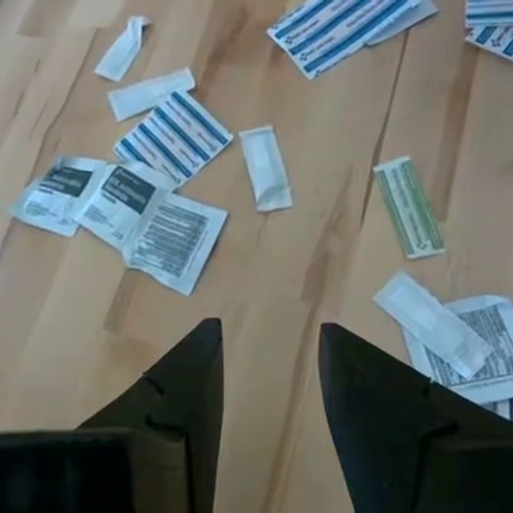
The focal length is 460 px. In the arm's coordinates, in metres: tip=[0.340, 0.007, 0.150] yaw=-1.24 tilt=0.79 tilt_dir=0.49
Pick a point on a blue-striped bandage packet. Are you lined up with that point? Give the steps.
Blue-striped bandage packet: at (180, 137)
Spot straight below the gripper: (298, 410)
Offset right in the picture ~ -0.067 m
Offset up in the picture ~ 0.174 m
Picture right, in the arm's axes = (cos(yaw), sin(yaw)) = (cos(-1.24), sin(-1.24)) = (0.325, -0.946)
Picture up, in the arm's axes = (-sin(yaw), cos(yaw)) = (0.946, 0.325)
Move = offset right * picture right + offset up * picture up = -0.067 * (0.325, -0.946) + 0.174 * (0.946, 0.325) = (0.143, 0.120) m
Target = tip + move = (0.340, 0.007) + (0.143, 0.120) = (0.483, 0.127) m
Length of the move = sqrt(0.143**2 + 0.120**2) = 0.187 m
Lined up (within 0.02 m)? 0.187 >= 0.02, so no
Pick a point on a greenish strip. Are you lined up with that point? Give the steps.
Greenish strip: at (421, 200)
Spot straight below the gripper: (298, 410)
Offset right in the picture ~ 0.076 m
Offset up in the picture ~ 0.111 m
Picture right, in the arm's axes = (cos(yaw), sin(yaw)) = (cos(-1.24), sin(-1.24)) = (0.325, -0.946)
Picture up, in the arm's axes = (-sin(yaw), cos(yaw)) = (0.946, 0.325)
Move = offset right * picture right + offset up * picture up = 0.076 * (0.325, -0.946) + 0.111 * (0.946, 0.325) = (0.130, -0.036) m
Target = tip + move = (0.340, 0.007) + (0.130, -0.036) = (0.470, -0.029) m
Length of the move = sqrt(0.130**2 + (-0.036)**2) = 0.135 m
Lined up (within 0.02 m)? 0.135 >= 0.02, so no
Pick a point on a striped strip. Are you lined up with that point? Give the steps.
Striped strip: at (205, 123)
Spot straight below the gripper: (298, 410)
Offset right in the picture ~ -0.050 m
Offset up in the picture ~ 0.182 m
Picture right, in the arm's axes = (cos(yaw), sin(yaw)) = (cos(-1.24), sin(-1.24)) = (0.325, -0.946)
Picture up, in the arm's axes = (-sin(yaw), cos(yaw)) = (0.946, 0.325)
Move = offset right * picture right + offset up * picture up = -0.050 * (0.325, -0.946) + 0.182 * (0.946, 0.325) = (0.156, 0.106) m
Target = tip + move = (0.340, 0.007) + (0.156, 0.106) = (0.496, 0.113) m
Length of the move = sqrt(0.156**2 + 0.106**2) = 0.189 m
Lined up (within 0.02 m)? 0.189 >= 0.02, so no
